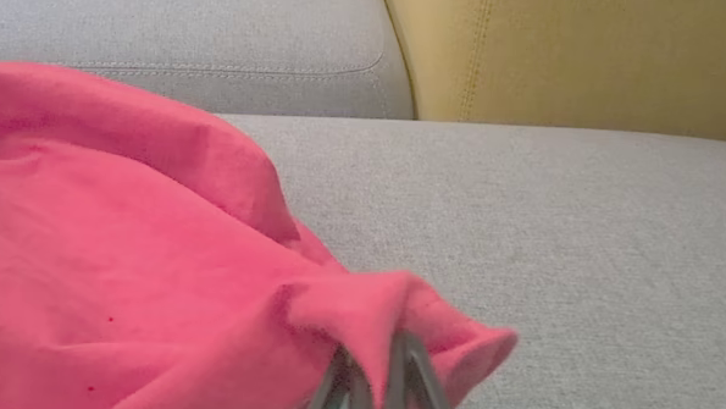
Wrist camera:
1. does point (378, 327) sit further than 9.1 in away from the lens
No.
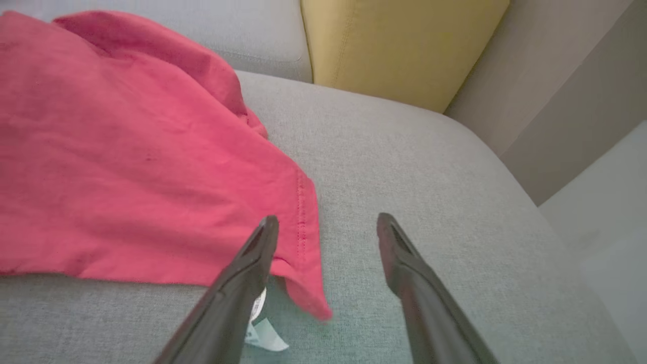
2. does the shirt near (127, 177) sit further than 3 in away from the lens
Yes.
